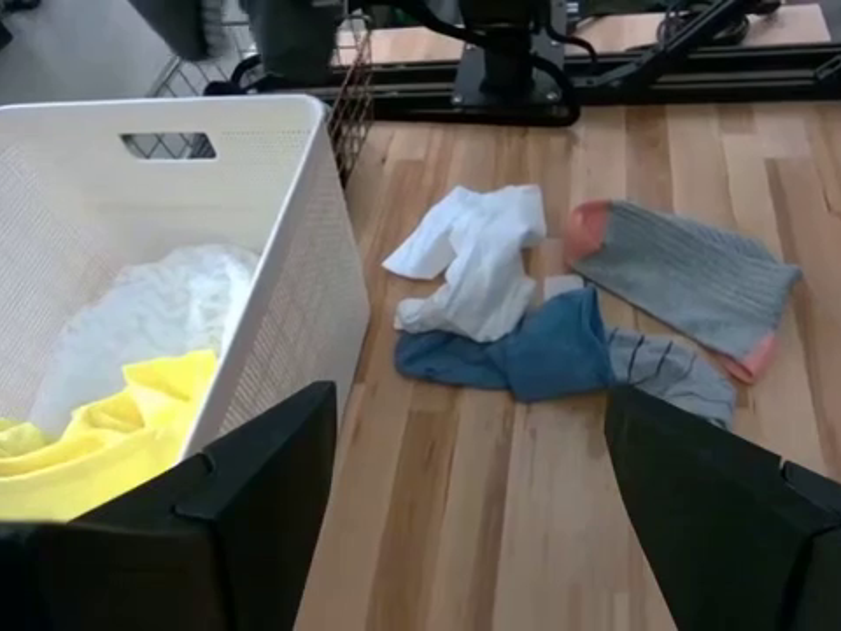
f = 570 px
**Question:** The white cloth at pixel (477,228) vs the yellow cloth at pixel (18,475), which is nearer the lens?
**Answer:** the yellow cloth

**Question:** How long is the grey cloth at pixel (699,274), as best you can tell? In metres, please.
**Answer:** 0.160m

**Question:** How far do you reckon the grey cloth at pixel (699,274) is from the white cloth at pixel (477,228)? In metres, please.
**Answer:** 0.197m

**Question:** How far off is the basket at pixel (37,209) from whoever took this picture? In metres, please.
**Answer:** 0.489m

